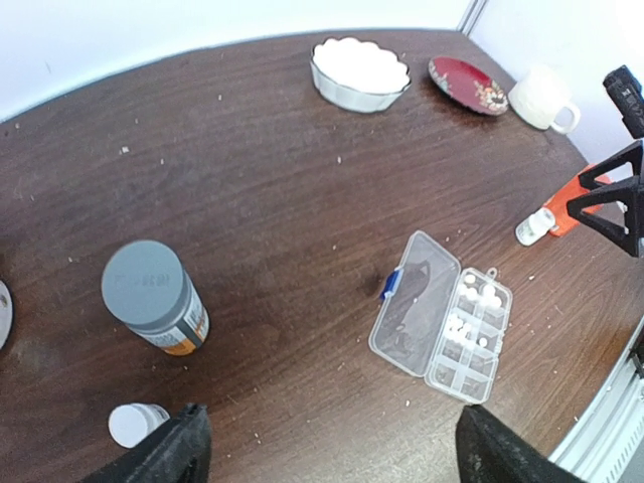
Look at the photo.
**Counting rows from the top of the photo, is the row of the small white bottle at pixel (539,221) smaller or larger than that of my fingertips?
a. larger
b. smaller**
b.

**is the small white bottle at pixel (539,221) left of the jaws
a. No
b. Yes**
a.

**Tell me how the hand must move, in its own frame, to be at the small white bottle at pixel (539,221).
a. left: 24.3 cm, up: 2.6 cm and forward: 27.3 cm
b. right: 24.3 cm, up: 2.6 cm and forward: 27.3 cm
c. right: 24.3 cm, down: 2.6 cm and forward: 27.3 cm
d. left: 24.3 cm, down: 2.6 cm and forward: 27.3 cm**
c.

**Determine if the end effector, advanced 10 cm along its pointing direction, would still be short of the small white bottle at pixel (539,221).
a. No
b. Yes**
b.

